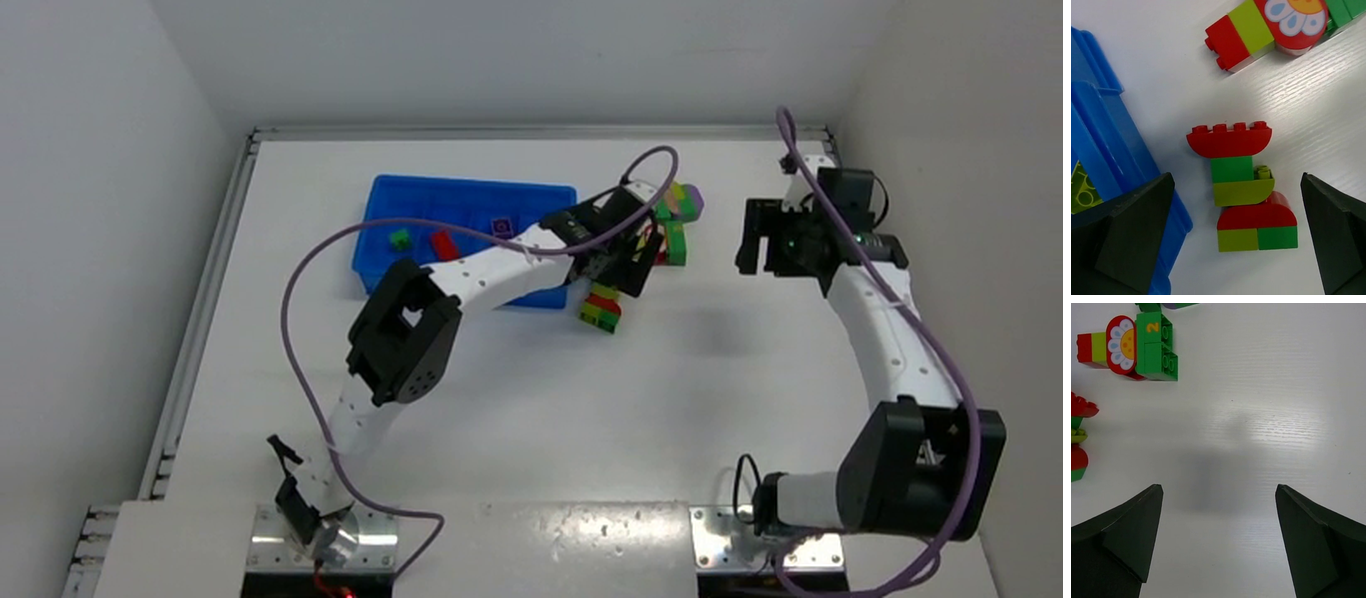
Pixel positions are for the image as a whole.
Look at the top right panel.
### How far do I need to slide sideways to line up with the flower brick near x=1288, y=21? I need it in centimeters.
right by 3.5

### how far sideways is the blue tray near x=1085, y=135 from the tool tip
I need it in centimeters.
left by 8.1

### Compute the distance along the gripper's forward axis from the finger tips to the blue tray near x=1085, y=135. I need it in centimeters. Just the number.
0.7

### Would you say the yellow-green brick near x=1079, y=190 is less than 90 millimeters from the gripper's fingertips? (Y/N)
N

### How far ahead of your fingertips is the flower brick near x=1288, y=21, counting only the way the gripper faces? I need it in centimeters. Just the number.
8.4

